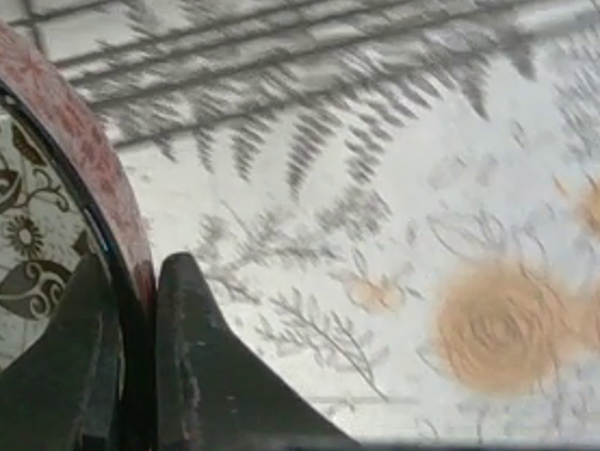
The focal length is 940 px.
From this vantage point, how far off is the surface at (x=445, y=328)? Approximately 33.5 centimetres.
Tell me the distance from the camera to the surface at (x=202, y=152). It's about 32.0 centimetres away.
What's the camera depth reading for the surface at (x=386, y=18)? Roughly 31.2 centimetres from the viewpoint.
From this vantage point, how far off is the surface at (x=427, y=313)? Looks like 33.4 centimetres.
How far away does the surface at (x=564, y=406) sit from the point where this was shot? It's about 34.2 centimetres away.
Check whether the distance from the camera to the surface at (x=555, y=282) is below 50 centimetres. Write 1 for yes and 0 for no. 1
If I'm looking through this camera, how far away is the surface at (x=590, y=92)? 31.9 centimetres from the camera.
